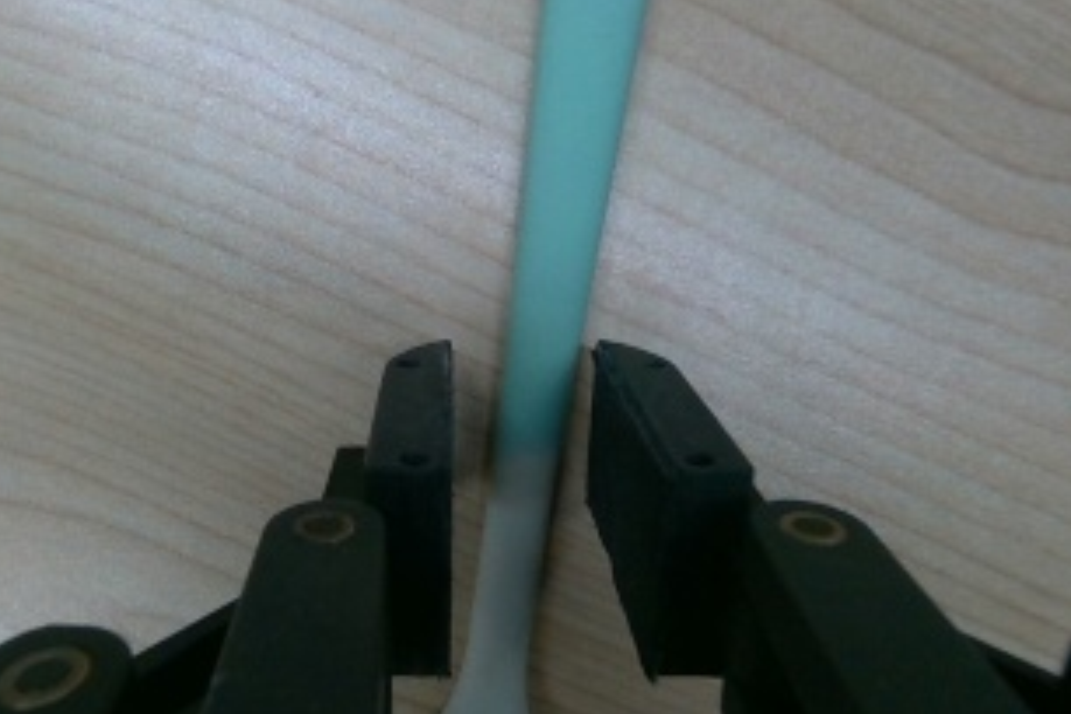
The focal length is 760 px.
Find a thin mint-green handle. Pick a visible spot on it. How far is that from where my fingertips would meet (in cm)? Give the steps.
Where the fingertips would meet: at (520, 400), depth ≈ 11.2 cm
Thin mint-green handle: at (593, 12), depth ≈ 10.6 cm
Forward = object depth - fingertip depth = 10.6 - 11.2 = -0.6 cm
Right of the fingertips ≈ 1.0 cm
Down from the fingertips ≈ -5.5 cm
Distance = √(forward² + right² + down²) = √((-0.6)² + 1.0² + (-5.5)²) = 5.6 cm
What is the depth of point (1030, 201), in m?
0.113
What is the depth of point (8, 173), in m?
0.113
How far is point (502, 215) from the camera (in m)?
0.114
